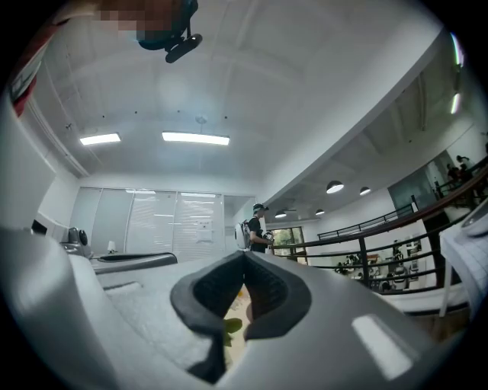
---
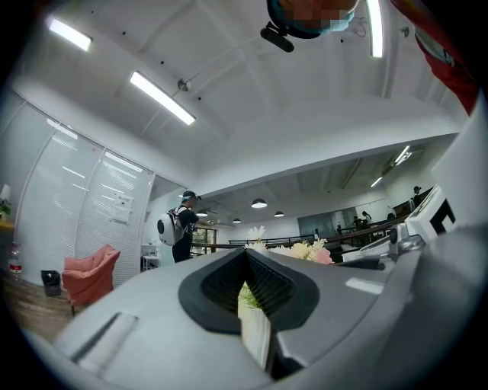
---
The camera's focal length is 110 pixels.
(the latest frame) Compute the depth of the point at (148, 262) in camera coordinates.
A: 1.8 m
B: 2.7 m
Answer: B
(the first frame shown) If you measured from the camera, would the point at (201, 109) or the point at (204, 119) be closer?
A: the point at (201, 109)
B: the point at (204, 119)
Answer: B
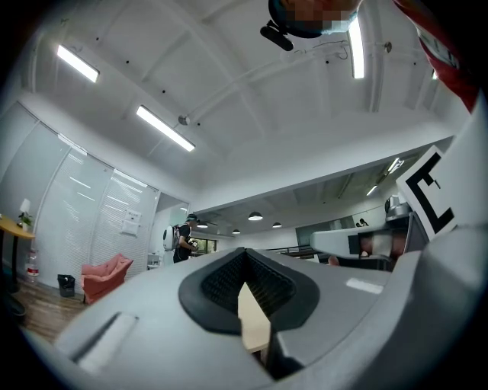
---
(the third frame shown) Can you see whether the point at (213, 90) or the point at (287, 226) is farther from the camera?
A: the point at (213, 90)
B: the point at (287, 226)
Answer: B
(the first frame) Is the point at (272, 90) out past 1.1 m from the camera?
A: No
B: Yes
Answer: B
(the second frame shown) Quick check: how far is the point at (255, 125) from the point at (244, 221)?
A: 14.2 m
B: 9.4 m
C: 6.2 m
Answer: C
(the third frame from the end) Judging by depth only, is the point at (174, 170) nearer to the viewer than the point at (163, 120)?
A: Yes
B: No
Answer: B
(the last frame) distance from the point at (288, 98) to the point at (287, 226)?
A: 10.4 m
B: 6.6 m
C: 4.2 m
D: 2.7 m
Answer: B
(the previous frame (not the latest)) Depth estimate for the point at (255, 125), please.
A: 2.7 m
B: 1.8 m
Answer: A
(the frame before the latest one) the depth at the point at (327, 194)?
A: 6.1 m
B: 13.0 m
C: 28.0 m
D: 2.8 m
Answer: A
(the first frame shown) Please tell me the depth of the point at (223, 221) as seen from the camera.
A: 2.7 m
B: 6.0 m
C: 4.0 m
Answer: A
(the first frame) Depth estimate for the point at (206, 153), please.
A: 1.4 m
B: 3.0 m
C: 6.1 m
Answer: B
